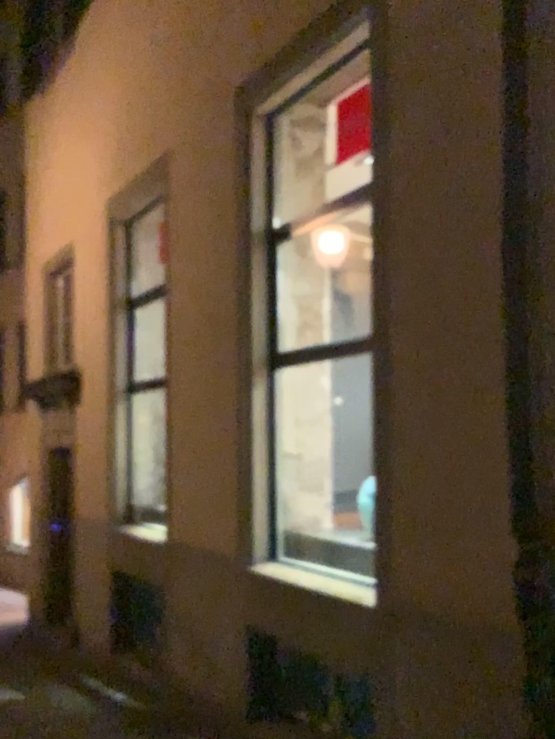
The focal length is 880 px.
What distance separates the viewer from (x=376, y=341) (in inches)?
181

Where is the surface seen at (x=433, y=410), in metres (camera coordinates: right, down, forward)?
(0.73, 0.19, 4.11)

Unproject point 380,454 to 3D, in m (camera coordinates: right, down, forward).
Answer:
(0.53, 0.44, 4.52)

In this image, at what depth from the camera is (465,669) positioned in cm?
386

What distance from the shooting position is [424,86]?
4.26m

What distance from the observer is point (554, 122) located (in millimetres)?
3591

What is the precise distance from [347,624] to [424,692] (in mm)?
752

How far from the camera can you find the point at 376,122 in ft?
15.0

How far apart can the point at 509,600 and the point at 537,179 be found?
1736 millimetres

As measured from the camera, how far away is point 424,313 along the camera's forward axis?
165 inches

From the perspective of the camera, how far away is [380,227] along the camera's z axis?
4.54m

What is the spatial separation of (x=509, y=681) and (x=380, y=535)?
1056 mm

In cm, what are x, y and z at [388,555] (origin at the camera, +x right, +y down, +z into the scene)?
(56, 94, 441)

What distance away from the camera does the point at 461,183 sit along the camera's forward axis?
13.2 feet

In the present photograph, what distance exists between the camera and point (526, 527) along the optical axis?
11.2 feet
